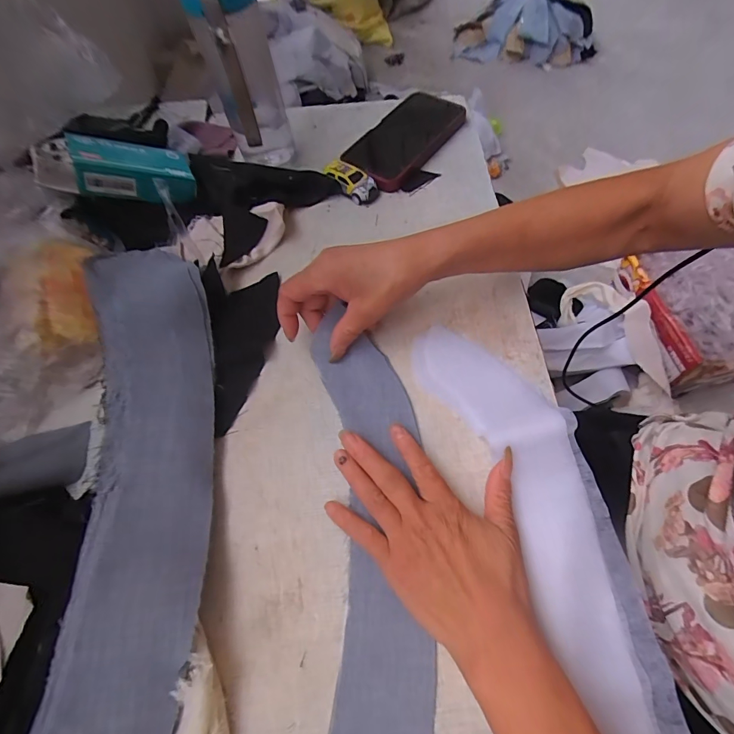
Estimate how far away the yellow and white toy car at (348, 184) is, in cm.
42.4
